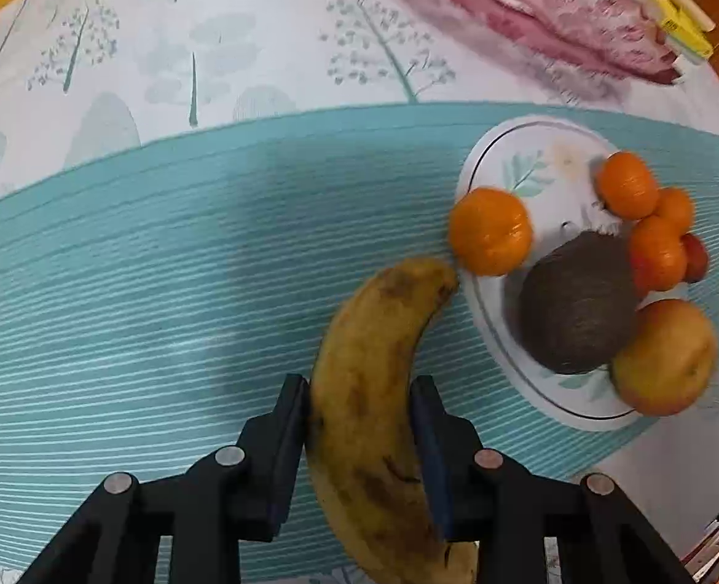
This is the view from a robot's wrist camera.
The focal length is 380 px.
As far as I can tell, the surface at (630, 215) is nineteen centimetres from the camera.
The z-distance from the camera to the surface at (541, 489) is seven centimetres.
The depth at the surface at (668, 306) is fifteen centimetres.
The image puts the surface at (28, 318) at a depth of fourteen centimetres.
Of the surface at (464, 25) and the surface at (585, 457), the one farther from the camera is the surface at (464, 25).
